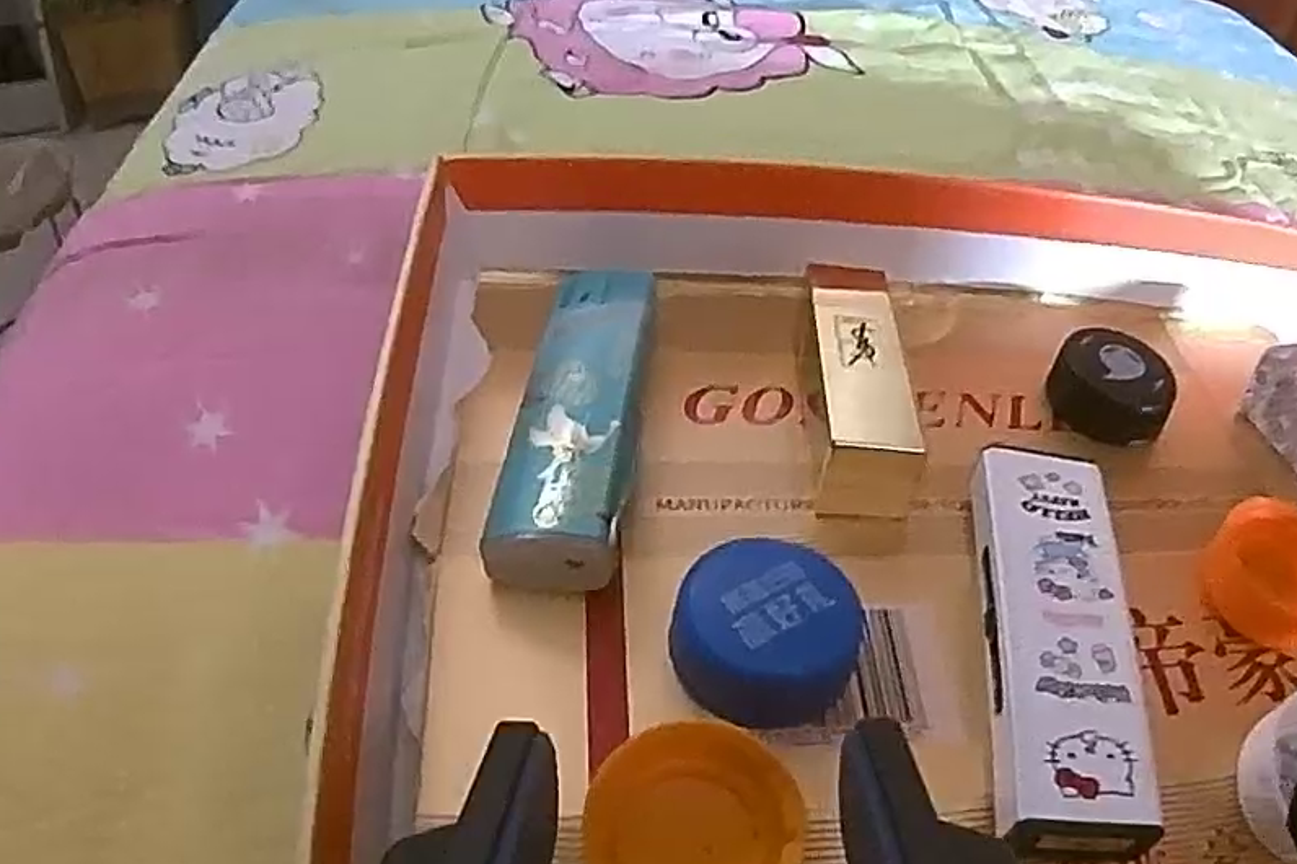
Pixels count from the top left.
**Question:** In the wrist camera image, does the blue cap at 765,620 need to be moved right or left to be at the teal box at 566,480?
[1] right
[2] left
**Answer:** [2] left

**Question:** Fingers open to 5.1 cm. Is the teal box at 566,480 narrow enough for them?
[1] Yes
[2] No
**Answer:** [1] Yes

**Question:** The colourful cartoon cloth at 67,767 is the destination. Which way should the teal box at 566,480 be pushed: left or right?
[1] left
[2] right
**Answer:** [1] left

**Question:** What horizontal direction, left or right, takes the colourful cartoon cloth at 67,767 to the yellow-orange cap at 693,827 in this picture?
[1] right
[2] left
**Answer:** [1] right

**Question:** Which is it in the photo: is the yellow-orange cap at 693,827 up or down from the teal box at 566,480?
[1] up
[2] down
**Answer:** [2] down

